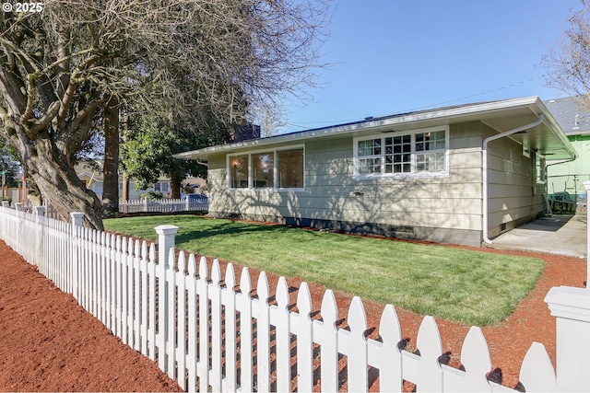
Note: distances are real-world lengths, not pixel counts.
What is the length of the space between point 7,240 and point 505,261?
1028cm

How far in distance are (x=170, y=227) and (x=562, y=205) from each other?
1939 centimetres

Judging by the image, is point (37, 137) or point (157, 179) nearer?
point (37, 137)

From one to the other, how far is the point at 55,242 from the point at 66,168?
197cm

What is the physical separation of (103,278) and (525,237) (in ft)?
28.6

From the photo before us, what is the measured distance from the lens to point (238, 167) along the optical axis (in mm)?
12398

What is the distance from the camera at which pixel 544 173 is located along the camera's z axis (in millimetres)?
14391

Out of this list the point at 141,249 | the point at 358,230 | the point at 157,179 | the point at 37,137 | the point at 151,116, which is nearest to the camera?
the point at 141,249

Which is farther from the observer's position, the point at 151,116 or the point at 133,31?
the point at 151,116

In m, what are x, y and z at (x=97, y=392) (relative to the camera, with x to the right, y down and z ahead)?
(-1.35, 1.35, 2.16)

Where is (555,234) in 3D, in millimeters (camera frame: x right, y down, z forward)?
(6763, 982, 8203)

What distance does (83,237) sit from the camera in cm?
372

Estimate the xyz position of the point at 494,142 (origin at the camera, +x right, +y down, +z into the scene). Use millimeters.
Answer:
(4917, -1340, 7781)

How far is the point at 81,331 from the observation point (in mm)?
3064

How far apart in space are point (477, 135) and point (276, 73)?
177 inches

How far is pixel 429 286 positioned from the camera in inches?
154

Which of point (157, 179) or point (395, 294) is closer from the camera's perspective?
point (395, 294)

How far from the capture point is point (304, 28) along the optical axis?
5309 mm

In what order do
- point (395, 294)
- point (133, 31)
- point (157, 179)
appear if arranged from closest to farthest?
point (395, 294) < point (133, 31) < point (157, 179)

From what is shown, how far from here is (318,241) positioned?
723cm

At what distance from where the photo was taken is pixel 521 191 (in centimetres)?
1026

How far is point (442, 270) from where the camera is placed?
186 inches

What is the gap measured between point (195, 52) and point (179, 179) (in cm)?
1550
